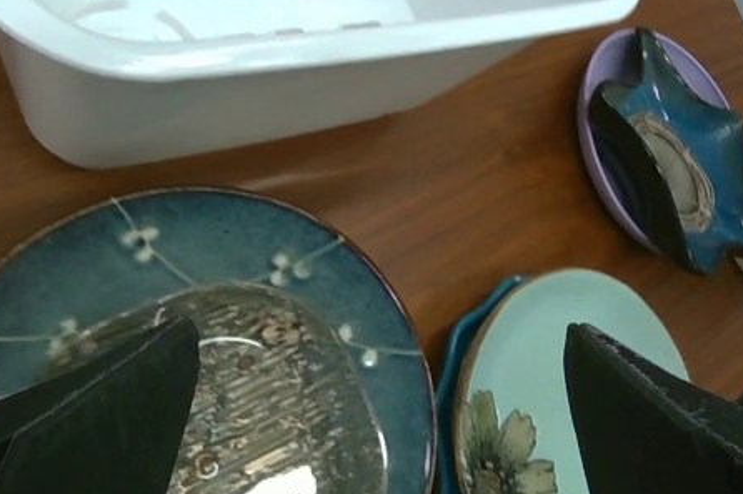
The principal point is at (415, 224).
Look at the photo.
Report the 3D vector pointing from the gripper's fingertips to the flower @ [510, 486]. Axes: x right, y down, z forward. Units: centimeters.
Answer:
[6.0, 11.9, 20.5]
